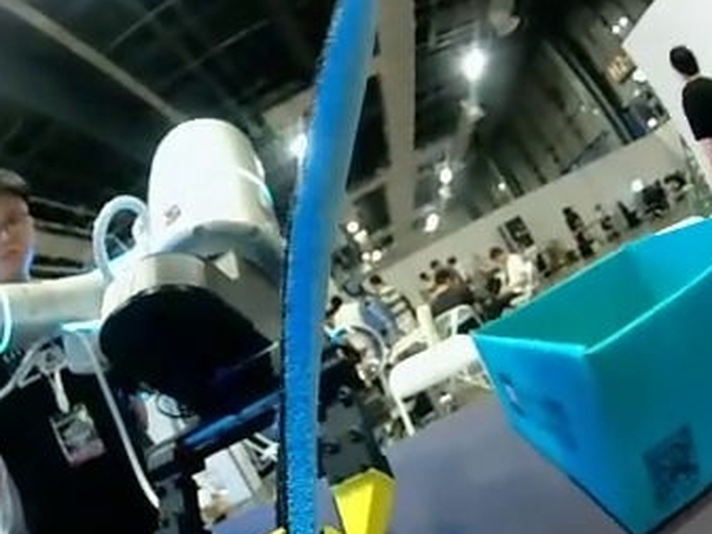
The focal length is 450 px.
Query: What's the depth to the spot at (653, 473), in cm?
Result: about 21.8 cm
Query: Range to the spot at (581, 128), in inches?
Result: about 258.7 in
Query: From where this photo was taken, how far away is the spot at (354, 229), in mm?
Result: about 7395 mm
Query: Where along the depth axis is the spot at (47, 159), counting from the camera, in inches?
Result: about 190.5 in
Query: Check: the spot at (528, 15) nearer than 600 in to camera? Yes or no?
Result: yes
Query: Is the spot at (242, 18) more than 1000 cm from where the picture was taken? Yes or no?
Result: no
